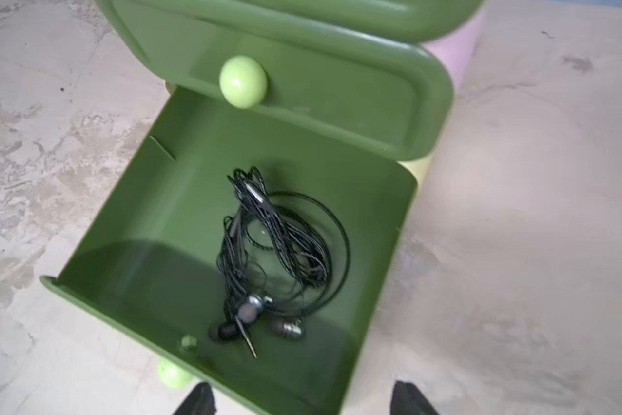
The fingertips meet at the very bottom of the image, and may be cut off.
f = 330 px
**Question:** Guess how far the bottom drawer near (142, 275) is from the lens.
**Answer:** 10.4 inches

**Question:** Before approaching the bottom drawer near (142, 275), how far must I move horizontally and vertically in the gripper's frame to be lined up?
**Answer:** Left 5.2 inches, down 2.7 inches

